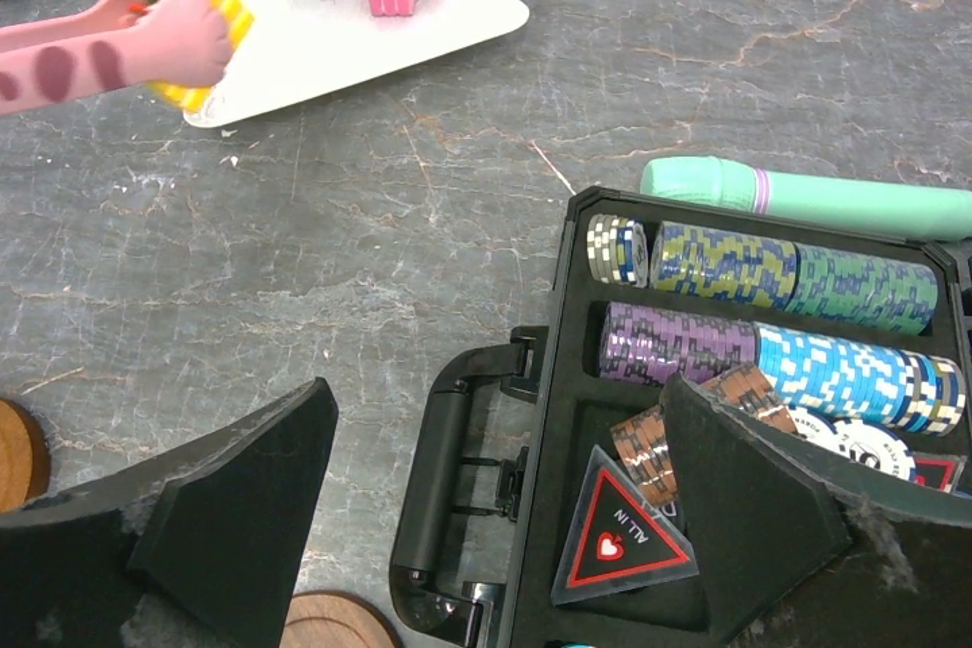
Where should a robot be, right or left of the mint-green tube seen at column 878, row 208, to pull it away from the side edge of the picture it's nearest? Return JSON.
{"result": "left"}
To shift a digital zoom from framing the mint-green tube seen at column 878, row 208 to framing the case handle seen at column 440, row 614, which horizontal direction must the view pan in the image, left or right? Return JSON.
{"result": "left"}
